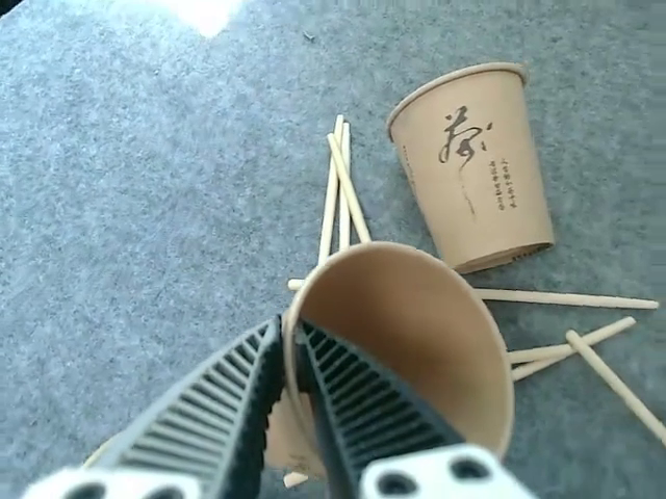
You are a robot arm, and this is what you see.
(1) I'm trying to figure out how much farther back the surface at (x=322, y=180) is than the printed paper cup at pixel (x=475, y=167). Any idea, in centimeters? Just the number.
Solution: 4.8
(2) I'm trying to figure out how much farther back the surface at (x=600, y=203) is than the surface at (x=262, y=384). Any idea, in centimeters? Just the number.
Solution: 14.5
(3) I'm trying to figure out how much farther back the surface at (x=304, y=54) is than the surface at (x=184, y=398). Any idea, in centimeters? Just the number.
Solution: 15.9
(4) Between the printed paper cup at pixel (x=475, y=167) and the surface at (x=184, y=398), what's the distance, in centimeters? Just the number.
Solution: 14.5
